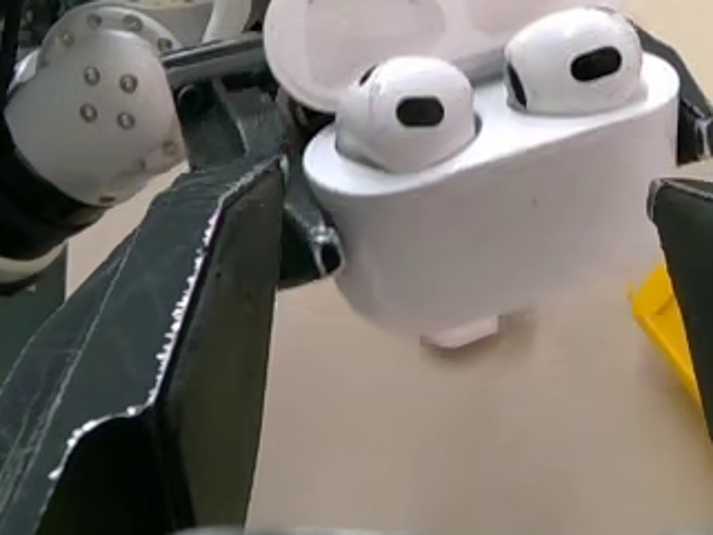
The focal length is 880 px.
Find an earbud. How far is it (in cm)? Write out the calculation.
Pixel: (576, 61)
Edge pixels: (507, 62), (640, 62)
Span in the image = 640 - 507 = 133 px
Actual span ≈ 1.9 cm
Depth = focal length * actual span / span in the image = 880 * 1.9 / 133 = 12.6 cm
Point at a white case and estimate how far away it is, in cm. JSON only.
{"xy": [536, 214], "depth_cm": 12.8}
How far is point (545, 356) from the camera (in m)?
0.375
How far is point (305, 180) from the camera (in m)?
0.133
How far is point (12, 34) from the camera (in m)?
0.259
